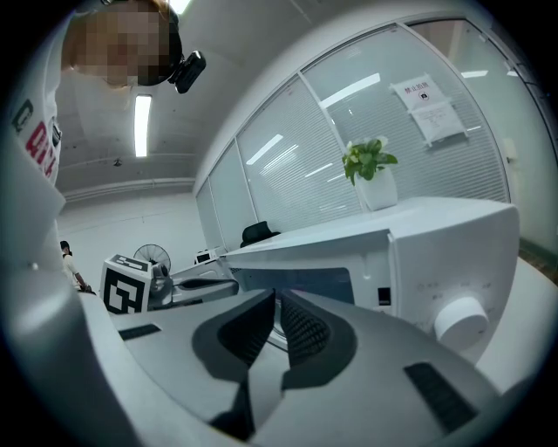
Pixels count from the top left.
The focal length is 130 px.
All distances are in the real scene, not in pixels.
Euclidean the spot at pixel (172, 173)–the spot at pixel (227, 170):
82.7 inches
the spot at pixel (172, 173) depth estimate:
99.9 inches
the spot at pixel (381, 252) camera distance:
3.8 inches
